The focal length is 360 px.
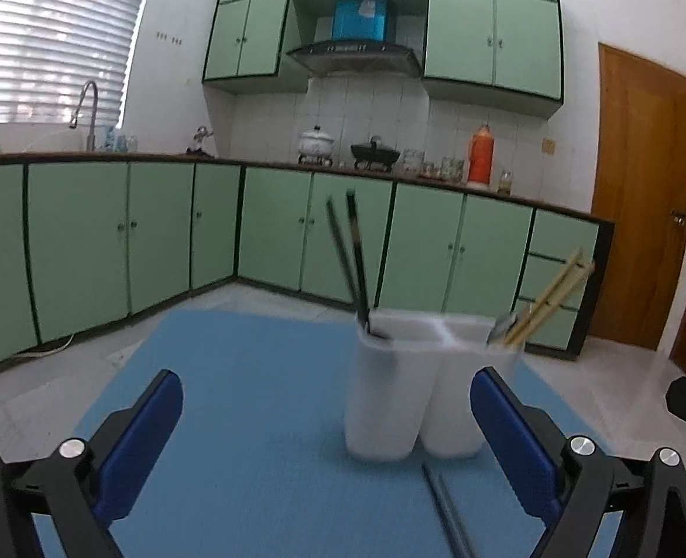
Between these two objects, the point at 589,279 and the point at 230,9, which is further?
the point at 230,9

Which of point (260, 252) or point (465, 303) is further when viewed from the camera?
point (260, 252)

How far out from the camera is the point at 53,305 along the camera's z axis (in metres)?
1.04

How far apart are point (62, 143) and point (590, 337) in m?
3.33

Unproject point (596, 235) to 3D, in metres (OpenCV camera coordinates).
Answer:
(1.276, -0.204, 1.465)

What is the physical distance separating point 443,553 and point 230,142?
289.4 cm

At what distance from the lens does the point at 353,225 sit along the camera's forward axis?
0.27m

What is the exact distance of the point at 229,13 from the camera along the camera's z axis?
1.92 m

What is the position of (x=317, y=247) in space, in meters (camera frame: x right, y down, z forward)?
(-0.141, -0.177, 1.998)

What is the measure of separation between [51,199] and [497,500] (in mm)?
1446

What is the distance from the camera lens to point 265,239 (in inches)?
82.83

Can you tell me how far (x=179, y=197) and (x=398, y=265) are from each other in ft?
3.83

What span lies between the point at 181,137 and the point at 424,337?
92.46 inches

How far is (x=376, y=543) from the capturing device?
0.21 metres

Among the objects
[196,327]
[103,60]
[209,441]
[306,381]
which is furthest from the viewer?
[103,60]

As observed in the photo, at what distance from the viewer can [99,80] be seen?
4.536 feet

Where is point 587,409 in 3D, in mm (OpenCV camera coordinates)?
(1059, 564, 1209)

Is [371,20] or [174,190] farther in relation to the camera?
[371,20]

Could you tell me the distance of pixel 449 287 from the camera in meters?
1.80

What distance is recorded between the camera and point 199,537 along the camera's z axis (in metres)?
0.19

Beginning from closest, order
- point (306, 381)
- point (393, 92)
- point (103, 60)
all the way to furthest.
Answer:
1. point (306, 381)
2. point (103, 60)
3. point (393, 92)

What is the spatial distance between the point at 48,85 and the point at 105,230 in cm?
88.0

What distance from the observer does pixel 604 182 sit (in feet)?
5.92
